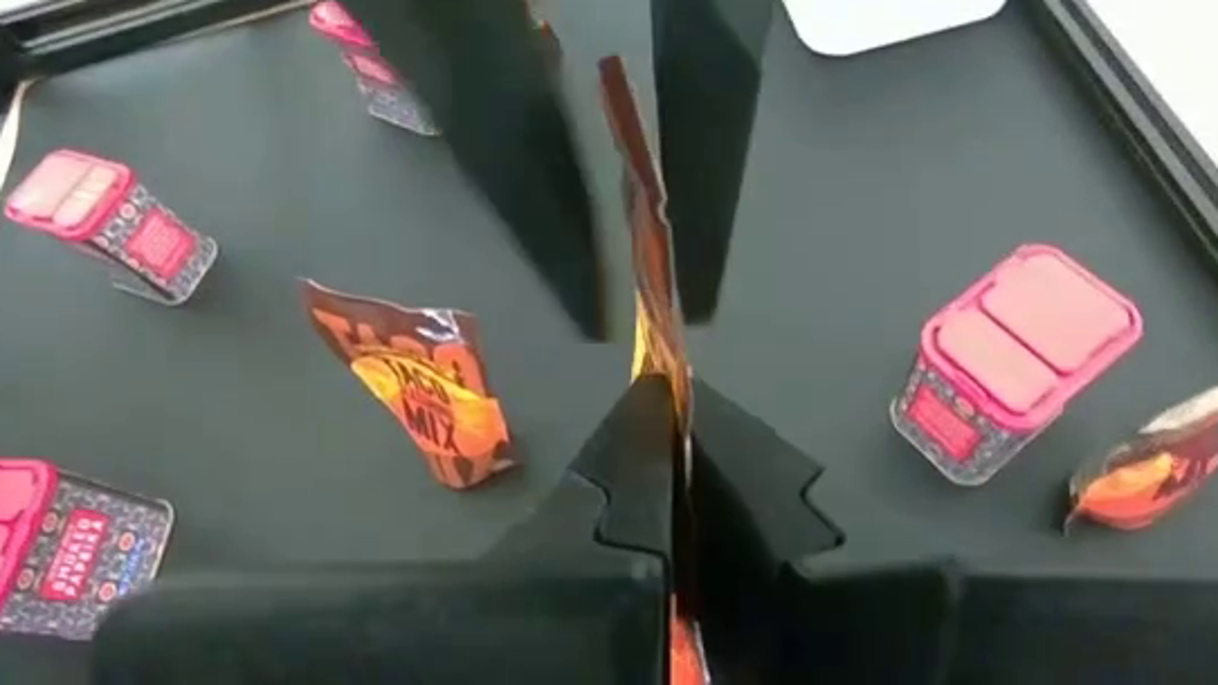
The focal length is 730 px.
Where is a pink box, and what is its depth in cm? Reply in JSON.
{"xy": [1023, 340], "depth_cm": 25.1}
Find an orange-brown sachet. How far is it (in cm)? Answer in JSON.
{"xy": [403, 346], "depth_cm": 27.4}
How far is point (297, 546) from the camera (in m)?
0.353
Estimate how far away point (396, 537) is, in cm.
34.6
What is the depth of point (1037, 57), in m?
0.410
